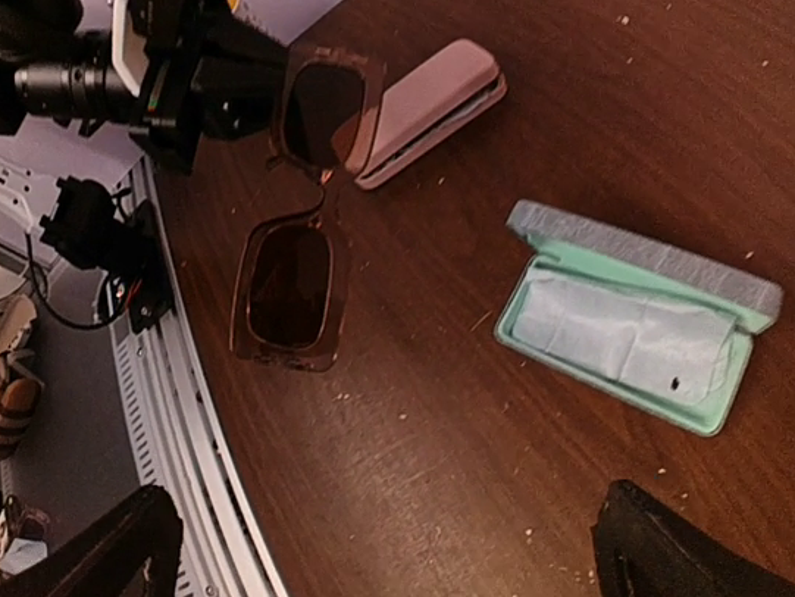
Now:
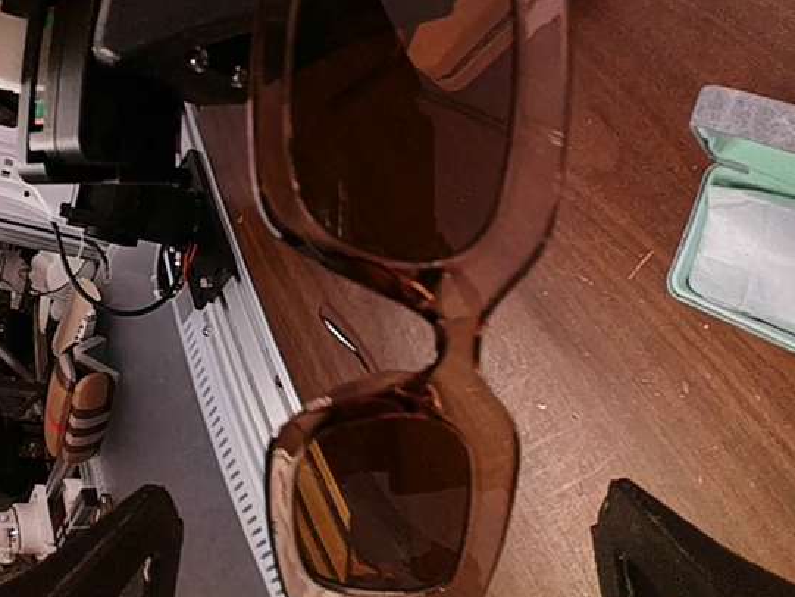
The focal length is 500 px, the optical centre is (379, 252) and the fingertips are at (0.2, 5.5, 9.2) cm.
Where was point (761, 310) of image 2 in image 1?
[563, 353]
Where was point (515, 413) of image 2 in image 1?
[382, 421]
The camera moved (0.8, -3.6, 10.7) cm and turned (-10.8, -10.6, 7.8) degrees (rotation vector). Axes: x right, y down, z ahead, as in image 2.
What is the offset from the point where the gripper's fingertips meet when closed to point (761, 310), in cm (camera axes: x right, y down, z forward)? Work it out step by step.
Same point in image 1: (563, 353)
Lens distortion: too large to triangulate
Estimated depth ≈ 17.4 cm
Right of the camera ≈ 16.9 cm
Down from the camera ≈ 2.6 cm
Offset = (right, down, depth) - fingertips = (16.9, 2.6, 17.4) - (0.2, 5.5, 9.2) = (16.7, -2.9, 8.2) cm
Would the fingertips close on that exact spot? no
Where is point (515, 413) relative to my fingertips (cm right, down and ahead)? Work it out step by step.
Same point in image 1: (382, 421)
Lens distortion: small
Without the rotation = (382, 421) rotated by (10.8, 10.6, -7.8) degrees = (490, 316)
Parallax in y = 316 - 413 = -97 px
Pixels from centre = 316 - 252 = 64 px
Depth = (focal length · move down - pixels from centre · move ahead) / parallax = (500 · (-3.6) - 64 · 10.7) / (-97) = (-1800 - 684.8) / (-97) = -2484.8 / (-97) = 25.6 cm
Right of the camera ≈ 7.4 cm
Down from the camera ≈ 8.8 cm
Offset = (right, down, depth) - fingertips = (7.4, 8.8, 25.6) - (0.2, 5.5, 9.2) = (7.2, 3.3, 16.4) cm
Would the fingertips close on that exact spot? no
